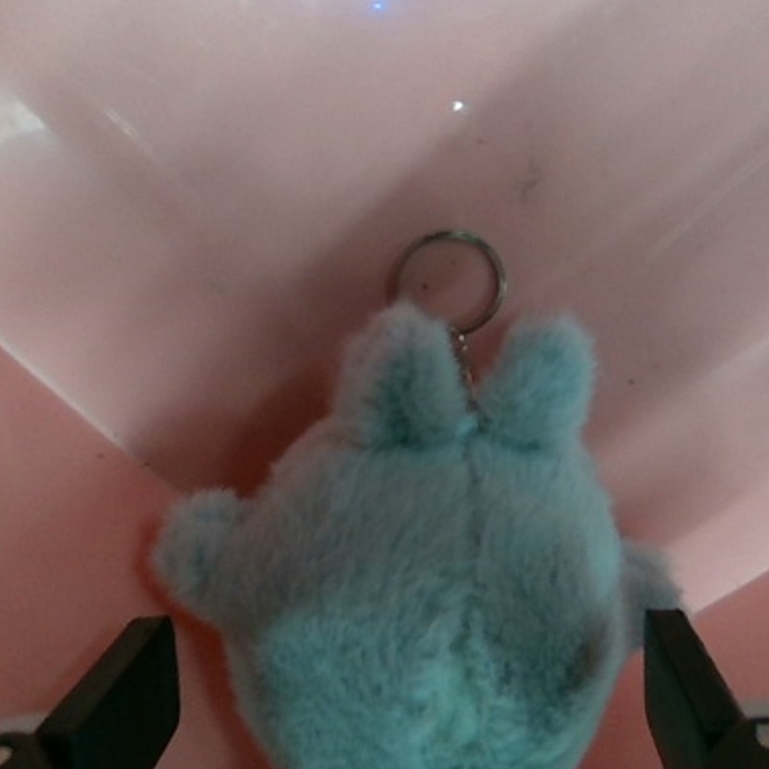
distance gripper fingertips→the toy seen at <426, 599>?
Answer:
roughly 38 millimeters
